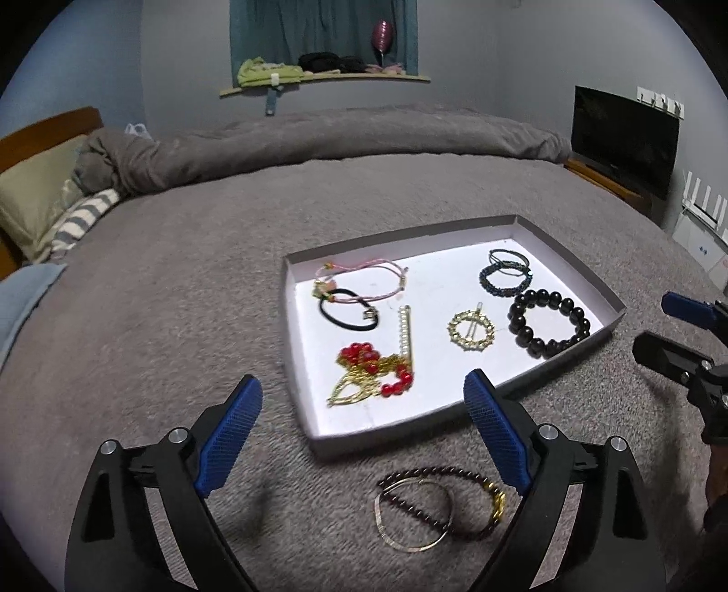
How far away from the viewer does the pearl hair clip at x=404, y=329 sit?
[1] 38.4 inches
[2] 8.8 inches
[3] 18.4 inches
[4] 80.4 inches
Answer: [2]
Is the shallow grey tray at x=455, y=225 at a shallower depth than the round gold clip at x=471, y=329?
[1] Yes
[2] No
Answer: [2]
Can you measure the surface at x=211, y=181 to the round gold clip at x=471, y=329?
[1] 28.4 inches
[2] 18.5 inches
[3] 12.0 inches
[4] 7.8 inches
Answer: [1]
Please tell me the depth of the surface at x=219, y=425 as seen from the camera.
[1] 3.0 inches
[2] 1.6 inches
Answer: [1]
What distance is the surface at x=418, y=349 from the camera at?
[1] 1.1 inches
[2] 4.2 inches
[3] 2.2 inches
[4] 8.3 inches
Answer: [4]
